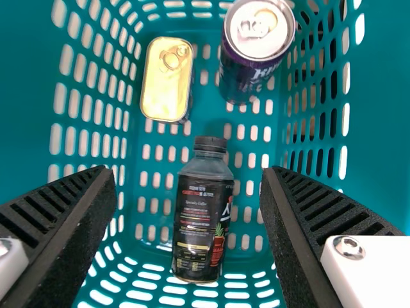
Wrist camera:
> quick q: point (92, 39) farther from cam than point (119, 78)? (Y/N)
N
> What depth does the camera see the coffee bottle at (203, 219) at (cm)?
Approximately 26.9cm
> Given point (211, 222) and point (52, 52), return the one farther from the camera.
Point (211, 222)
